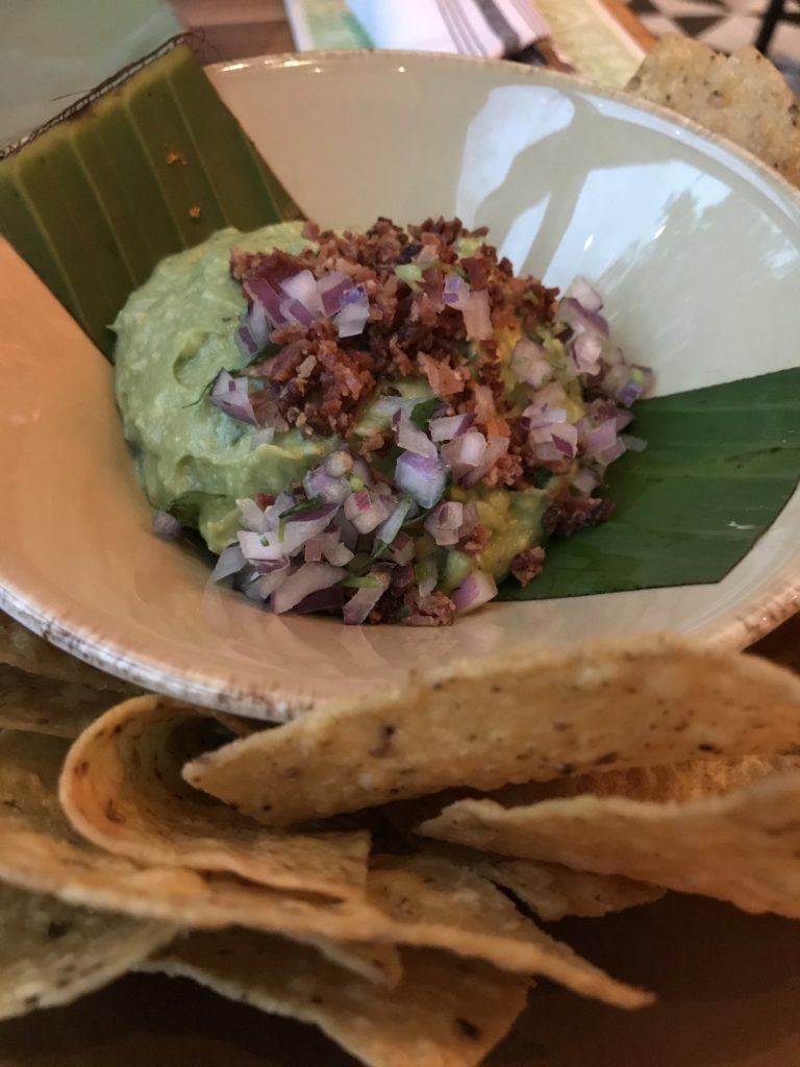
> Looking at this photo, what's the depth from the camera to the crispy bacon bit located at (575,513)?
I'd say 10 inches.
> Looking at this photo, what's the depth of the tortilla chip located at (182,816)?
I'd say 9 inches.
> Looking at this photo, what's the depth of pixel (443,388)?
I'd say 9 inches.
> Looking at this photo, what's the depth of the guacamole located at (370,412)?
I'd say 9 inches.
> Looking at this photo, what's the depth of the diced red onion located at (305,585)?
I'd say 9 inches.
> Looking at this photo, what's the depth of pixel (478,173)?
I'd say 12 inches.
